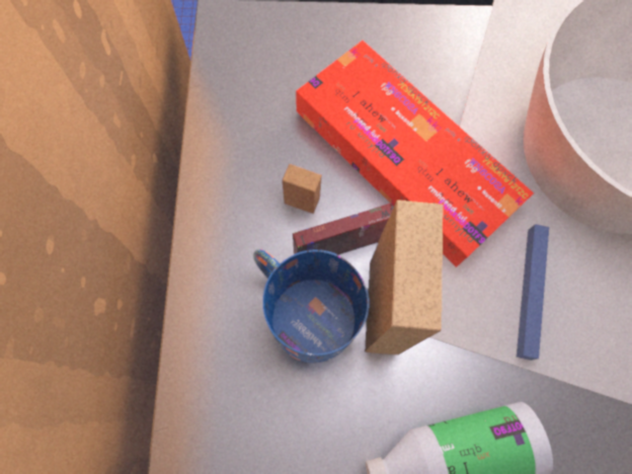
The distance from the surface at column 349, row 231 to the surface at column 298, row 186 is 6.8 cm.
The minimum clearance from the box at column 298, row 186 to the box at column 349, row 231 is 3.6 cm.
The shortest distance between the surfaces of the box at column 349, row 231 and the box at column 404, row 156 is 2.7 cm.
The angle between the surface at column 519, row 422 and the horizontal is 35 deg.
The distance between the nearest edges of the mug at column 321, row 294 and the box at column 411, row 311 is 0.9 cm.
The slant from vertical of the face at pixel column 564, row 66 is 16 deg.
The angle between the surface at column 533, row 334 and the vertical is 90 deg.
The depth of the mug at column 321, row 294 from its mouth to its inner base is 9.1 cm.
